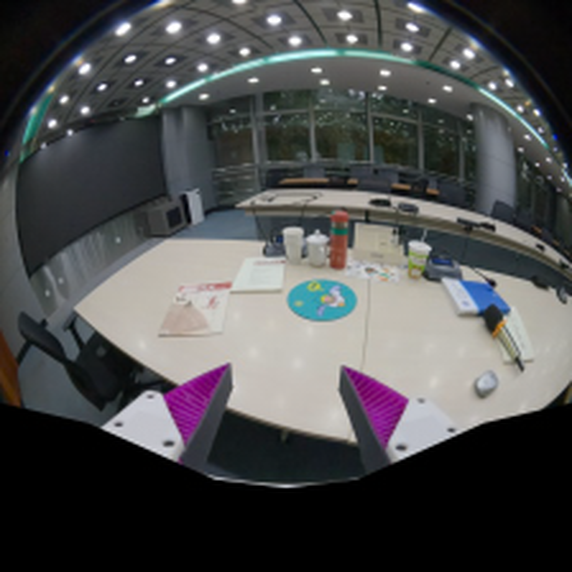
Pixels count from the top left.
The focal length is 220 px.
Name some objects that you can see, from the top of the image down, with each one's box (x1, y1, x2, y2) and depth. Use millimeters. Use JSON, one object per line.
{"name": "black chair", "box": [304, 166, 324, 179], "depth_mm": 4160}
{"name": "black chair", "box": [358, 176, 391, 194], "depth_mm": 2399}
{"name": "black chair", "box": [411, 179, 429, 199], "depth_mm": 2498}
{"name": "black chair", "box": [437, 181, 467, 209], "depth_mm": 2308}
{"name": "red bottle", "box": [329, 212, 350, 271], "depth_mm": 785}
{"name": "white cup", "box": [283, 227, 304, 266], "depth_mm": 844}
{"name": "white lidded mug", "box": [306, 230, 329, 266], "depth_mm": 827}
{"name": "green and white cup", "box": [409, 240, 432, 278], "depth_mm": 698}
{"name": "white paper booklet", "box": [232, 258, 286, 294], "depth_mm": 852}
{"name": "white paper booklet", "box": [345, 260, 398, 283], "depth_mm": 855}
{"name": "round teal mat", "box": [289, 278, 358, 322], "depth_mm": 703}
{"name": "blue and white book", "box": [442, 278, 511, 314], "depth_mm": 596}
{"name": "white paper booklet", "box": [158, 281, 232, 337], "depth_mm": 691}

